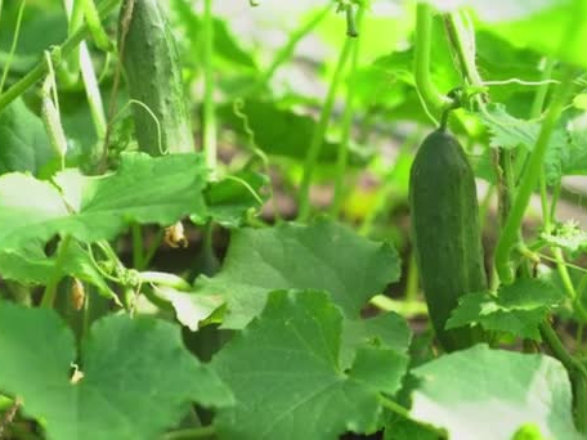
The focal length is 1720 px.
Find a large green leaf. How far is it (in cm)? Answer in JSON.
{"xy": [288, 272], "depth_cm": 106.8}
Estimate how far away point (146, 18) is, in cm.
107.8
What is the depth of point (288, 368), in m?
0.942
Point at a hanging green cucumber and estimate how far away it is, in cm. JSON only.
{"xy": [446, 233], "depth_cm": 101.3}
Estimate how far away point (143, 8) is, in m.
1.076
